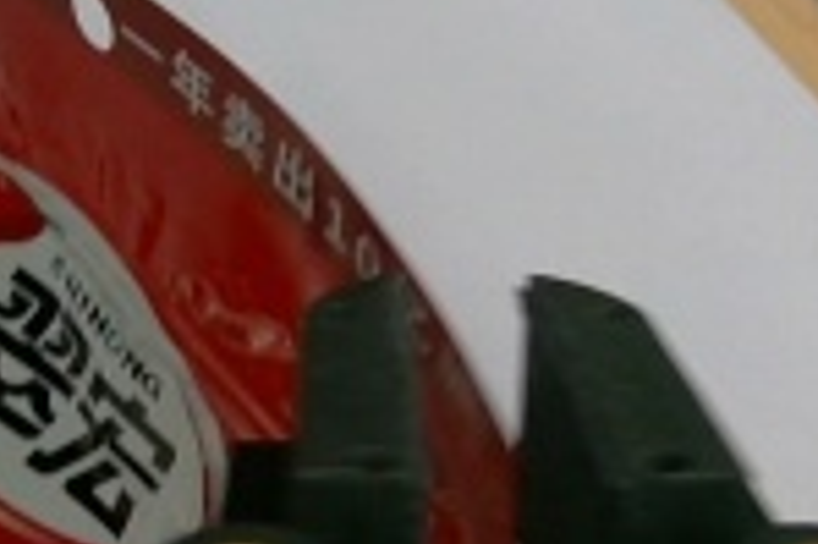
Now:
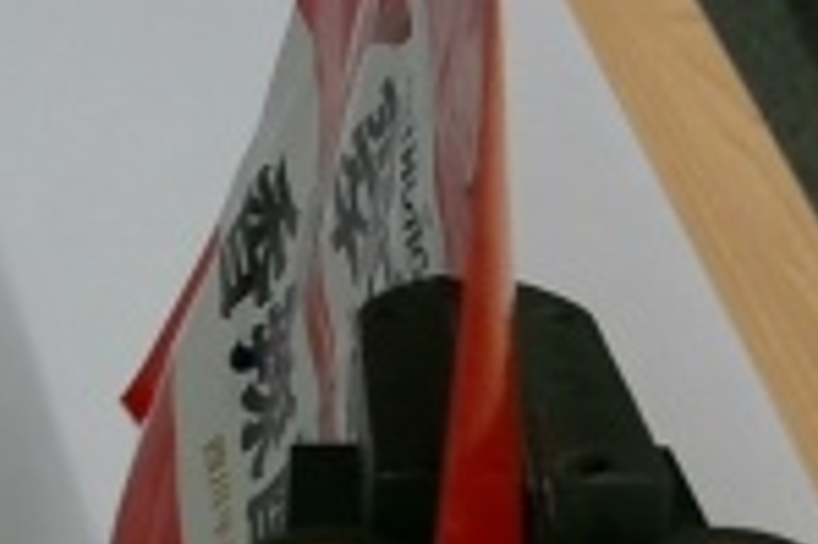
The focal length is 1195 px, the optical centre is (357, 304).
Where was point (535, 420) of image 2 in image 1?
on the gripper
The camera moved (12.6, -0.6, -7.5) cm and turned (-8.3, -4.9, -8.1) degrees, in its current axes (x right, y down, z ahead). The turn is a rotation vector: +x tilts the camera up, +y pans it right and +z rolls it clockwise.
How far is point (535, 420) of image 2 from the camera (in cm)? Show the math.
Same point in image 1: it moves with the camera, so can't triangulate
Depth by eye ≈ 8.6 cm
